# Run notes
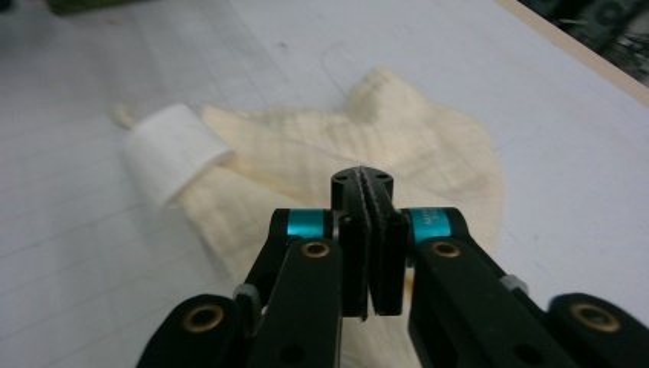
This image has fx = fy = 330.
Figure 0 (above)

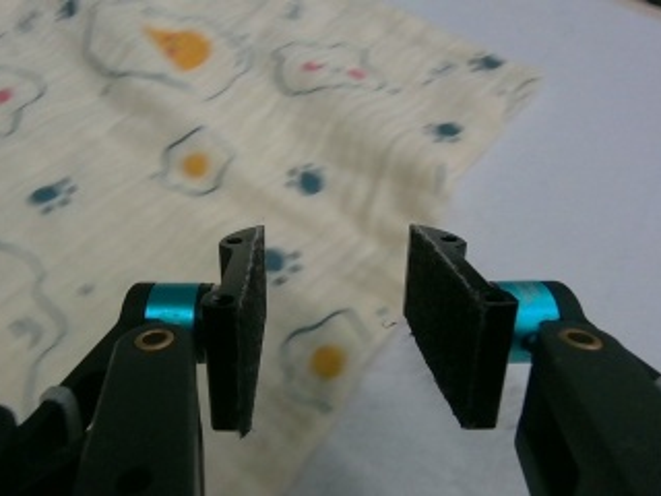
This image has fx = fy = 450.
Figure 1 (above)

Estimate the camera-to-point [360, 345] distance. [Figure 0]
140 millimetres
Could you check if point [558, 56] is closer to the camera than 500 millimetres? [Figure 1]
yes
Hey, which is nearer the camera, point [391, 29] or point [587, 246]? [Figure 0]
point [587, 246]
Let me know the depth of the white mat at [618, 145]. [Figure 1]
209 millimetres
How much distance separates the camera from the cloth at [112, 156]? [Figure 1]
167 millimetres
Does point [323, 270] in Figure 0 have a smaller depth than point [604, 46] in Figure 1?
yes
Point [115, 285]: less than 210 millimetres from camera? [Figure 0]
yes
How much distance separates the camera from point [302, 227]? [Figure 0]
83 millimetres
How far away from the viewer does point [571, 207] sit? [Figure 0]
210 millimetres
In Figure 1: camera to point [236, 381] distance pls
74 millimetres
